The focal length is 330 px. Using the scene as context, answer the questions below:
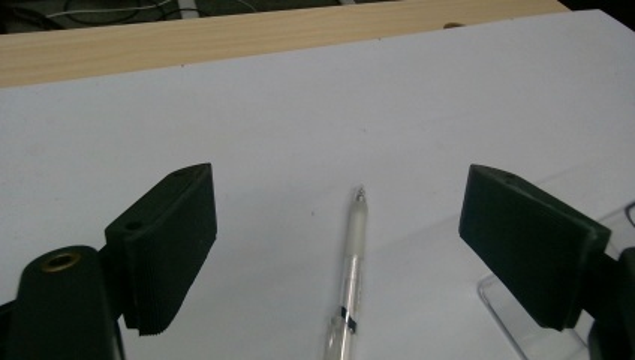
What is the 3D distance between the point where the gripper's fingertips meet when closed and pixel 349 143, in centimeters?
14.6

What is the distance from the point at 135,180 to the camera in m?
0.210

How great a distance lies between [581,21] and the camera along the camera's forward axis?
1.452 ft

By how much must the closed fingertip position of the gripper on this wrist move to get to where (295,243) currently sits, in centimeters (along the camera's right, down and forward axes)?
(-2.3, 3.8, 9.1)

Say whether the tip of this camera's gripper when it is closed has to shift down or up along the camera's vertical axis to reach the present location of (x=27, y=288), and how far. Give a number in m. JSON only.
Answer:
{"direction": "down", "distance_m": 0.017}

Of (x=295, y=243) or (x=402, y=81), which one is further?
(x=402, y=81)

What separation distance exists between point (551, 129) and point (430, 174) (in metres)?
0.150

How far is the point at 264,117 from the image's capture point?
0.256 m

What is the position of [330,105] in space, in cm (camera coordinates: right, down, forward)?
(1.1, -6.2, 27.3)

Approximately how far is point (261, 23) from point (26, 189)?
10.62 inches

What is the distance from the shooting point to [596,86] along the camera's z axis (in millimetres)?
359

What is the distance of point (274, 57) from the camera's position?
0.298m

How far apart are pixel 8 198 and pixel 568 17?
0.629 m

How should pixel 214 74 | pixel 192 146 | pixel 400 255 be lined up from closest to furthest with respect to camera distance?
1. pixel 400 255
2. pixel 192 146
3. pixel 214 74

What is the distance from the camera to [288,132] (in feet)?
0.822

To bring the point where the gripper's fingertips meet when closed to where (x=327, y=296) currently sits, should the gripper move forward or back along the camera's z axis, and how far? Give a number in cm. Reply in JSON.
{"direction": "forward", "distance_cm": 7.7}

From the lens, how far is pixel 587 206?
10.13 inches

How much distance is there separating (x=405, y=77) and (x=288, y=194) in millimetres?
172

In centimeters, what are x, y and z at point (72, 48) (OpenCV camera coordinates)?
(-22.4, -12.0, 29.5)

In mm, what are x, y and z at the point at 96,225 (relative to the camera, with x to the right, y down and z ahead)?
(-130, 27, 190)

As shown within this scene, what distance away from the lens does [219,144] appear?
0.773 ft

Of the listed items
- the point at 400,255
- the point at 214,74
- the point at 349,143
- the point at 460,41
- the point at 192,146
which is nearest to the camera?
the point at 400,255

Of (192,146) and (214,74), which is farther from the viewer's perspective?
(214,74)

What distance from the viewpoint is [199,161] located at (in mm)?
225

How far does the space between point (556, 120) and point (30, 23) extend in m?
1.686

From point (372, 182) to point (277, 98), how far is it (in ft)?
0.346

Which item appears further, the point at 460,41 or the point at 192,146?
the point at 460,41
